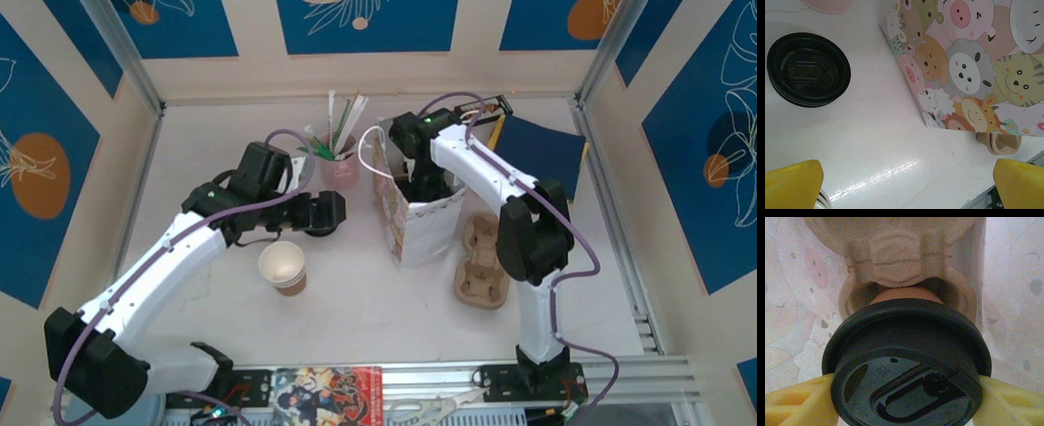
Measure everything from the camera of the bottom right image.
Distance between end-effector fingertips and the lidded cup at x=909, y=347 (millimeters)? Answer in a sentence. Measured at the fingertips, my distance to the lidded cup at x=909, y=347 is 37 mm.
